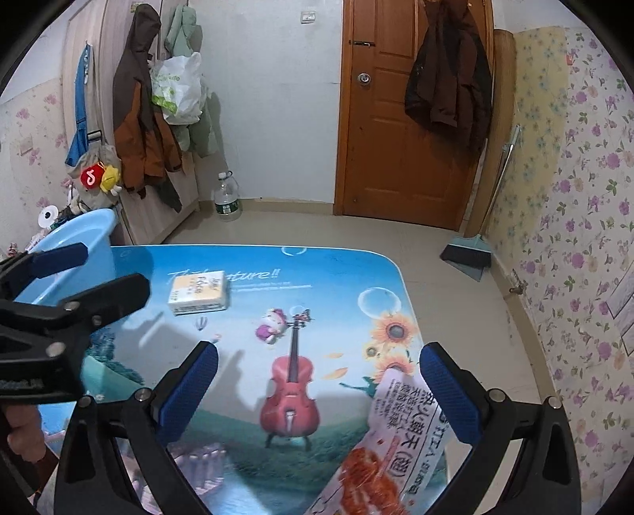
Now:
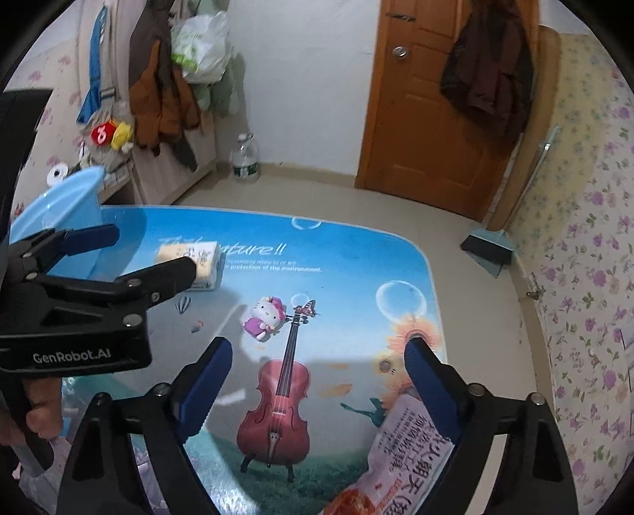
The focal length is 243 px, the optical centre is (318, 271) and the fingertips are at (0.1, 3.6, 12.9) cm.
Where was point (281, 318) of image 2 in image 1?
[285, 324]
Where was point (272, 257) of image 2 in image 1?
[270, 280]
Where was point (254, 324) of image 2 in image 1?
[264, 329]
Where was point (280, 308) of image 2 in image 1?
[283, 316]
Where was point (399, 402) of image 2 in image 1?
[386, 375]
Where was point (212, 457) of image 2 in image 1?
[239, 438]
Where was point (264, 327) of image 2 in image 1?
[272, 331]
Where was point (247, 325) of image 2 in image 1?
[258, 331]
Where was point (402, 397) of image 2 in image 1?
[388, 372]
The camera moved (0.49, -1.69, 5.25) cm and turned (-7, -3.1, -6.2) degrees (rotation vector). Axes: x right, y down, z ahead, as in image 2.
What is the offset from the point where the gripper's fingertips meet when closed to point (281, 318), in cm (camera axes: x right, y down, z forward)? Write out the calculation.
In image 1: (285, 324)
Lens distortion: small
Corrected for the turn = (285, 324) rotated by (7, 3.1, 6.2) degrees = (295, 290)
Shift in y = 290 − 318 = -28 px
Pixels from centre = 290 − 271 = 19 px
Depth = (focal length × move down − pixels from centre × move ahead) / shift = (243 × (-1.69) − 19 × 5.25) / (-28) = (-410.67 − 99.75) / (-28) = -510.42 / (-28) = 18.2 cm
Right of the camera = (x − centre x) × depth / focal length = (281 − 318) × 18.2 / 243 = -2.8 cm
Down from the camera = (y − centre y) × depth / focal length = (318 − 271) × 18.2 / 243 = 3.5 cm
Offset = (right, down, depth) − fingertips = (-2.8, 3.5, 18.2) − (0.1, 3.6, 12.9) = (-2.9, -0.1, 5.3) cm
Between the fingers? no
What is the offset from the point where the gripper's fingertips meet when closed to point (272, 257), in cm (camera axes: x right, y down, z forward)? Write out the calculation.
In image 1: (270, 280)
Lens distortion: small
Corrected for the turn = (270, 280) rotated by (7, 3.1, 6.2) degrees = (284, 246)
Shift in x = 284 − 272 = 12 px
Pixels from centre = 284 − 318 = -34 px
Depth = (focal length × move right − pixels from centre × move ahead) / shift = (243 × 0.49 − (-34) × 5.25) / 12 = (119.07 − (-178.5)) / 12 = 297.57 / 12 = 24.8 cm
Right of the camera = (x − centre x) × depth / focal length = (272 − 318) × 24.8 / 243 = -4.7 cm
Down from the camera = (y − centre y) × depth / focal length = (257 − 271) × 24.8 / 243 = -1.4 cm
Offset = (right, down, depth) − fingertips = (-4.7, -1.4, 24.8) − (0.1, 3.6, 12.9) = (-4.8, -5.0, 11.9) cm
Between the fingers? no
